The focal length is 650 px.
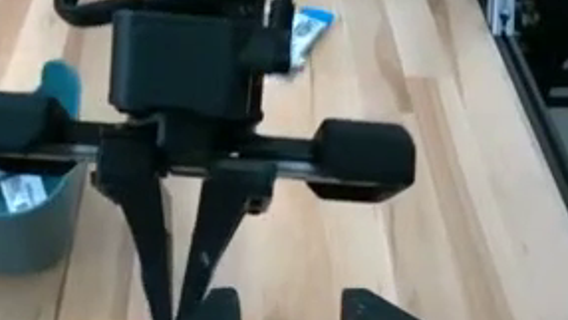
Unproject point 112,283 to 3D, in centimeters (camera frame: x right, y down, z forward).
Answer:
(-11.5, 8.2, 41.6)

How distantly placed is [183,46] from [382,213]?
285 millimetres

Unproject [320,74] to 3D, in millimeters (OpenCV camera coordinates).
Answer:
(31, -75, 582)

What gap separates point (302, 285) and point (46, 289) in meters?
0.17

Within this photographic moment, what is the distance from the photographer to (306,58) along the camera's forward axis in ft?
1.96

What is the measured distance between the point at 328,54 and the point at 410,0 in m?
0.13

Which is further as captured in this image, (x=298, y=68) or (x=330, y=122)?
(x=298, y=68)

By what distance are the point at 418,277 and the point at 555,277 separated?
0.314 ft

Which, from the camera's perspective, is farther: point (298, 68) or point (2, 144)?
point (298, 68)

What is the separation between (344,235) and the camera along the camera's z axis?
1.509 feet

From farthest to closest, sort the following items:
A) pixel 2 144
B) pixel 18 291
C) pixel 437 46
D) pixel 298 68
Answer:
pixel 437 46 → pixel 298 68 → pixel 18 291 → pixel 2 144

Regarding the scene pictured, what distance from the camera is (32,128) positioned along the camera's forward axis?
253 millimetres

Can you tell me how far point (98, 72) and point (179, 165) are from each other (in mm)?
328

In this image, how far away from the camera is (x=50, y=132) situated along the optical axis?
0.849ft

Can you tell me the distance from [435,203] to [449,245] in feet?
0.12

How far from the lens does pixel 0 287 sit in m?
0.41

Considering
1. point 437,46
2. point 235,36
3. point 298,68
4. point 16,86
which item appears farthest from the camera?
point 437,46

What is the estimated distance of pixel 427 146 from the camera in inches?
20.89

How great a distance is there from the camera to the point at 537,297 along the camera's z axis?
1.439 feet

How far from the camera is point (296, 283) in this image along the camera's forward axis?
1.410 ft

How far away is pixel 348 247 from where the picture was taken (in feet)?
1.49

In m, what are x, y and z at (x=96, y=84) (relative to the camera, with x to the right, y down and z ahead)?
(-0.163, -0.065, 0.550)

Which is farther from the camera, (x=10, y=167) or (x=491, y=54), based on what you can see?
(x=491, y=54)
